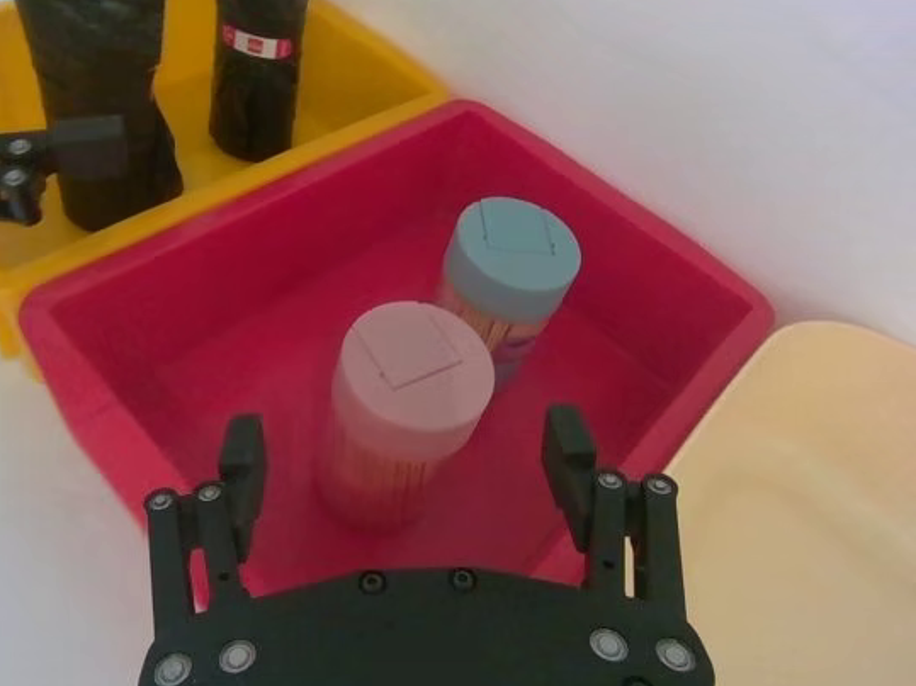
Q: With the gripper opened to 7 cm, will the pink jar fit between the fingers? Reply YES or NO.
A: YES
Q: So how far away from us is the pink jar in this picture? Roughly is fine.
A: It's roughly 20 cm from the lens.
